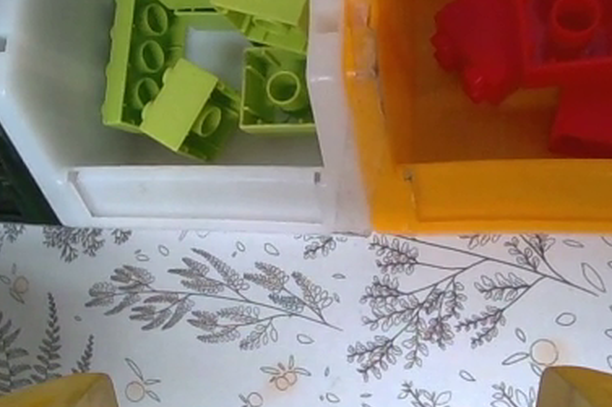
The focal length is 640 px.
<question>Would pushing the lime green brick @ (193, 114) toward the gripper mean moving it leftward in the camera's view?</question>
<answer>no</answer>
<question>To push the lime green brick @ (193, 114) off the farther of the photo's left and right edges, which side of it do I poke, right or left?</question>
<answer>left</answer>
